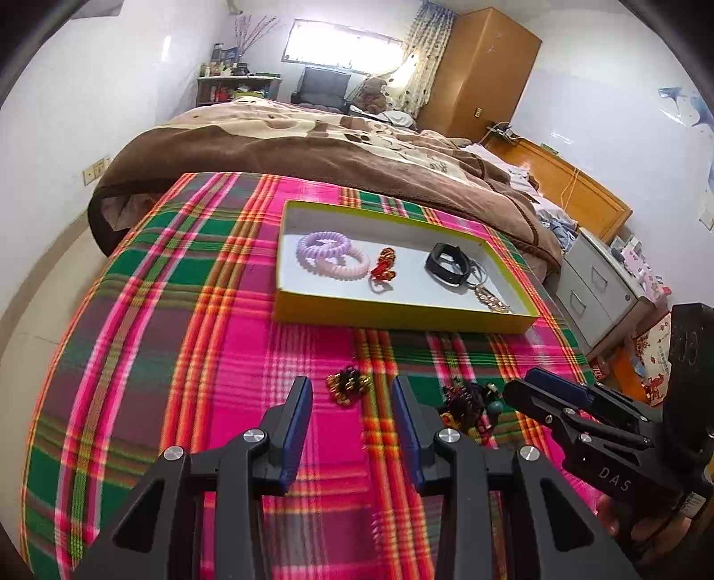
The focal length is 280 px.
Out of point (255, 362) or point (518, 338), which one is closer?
point (255, 362)

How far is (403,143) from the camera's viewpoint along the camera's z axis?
1.02 metres

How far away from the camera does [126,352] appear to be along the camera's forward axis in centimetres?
14.5

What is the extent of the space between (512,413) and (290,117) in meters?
1.38

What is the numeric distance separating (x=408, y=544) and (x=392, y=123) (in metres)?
2.79

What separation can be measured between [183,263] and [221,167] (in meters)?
0.51

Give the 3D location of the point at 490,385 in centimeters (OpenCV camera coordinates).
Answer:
(11.0, 5.9, 19.6)

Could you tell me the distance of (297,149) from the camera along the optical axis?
679 mm

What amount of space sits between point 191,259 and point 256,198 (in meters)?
0.15

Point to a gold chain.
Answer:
(491, 301)

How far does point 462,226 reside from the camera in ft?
1.47

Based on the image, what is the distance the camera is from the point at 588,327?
781 millimetres

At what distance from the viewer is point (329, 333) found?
0.21 metres

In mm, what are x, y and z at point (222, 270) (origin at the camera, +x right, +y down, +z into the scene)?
(-118, -38, 226)

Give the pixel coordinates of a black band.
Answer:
[446, 263]

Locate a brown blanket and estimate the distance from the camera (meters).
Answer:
(313, 143), 0.724 meters

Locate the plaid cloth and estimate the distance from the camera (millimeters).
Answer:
(178, 321), 177 millimeters

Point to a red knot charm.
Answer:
[384,263]

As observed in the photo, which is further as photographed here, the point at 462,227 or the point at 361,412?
the point at 462,227

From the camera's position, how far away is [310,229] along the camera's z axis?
0.989 ft

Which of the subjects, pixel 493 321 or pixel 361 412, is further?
pixel 493 321

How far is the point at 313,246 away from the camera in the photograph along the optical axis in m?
0.28

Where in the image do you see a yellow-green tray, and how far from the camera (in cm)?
[402, 319], 22.1 cm
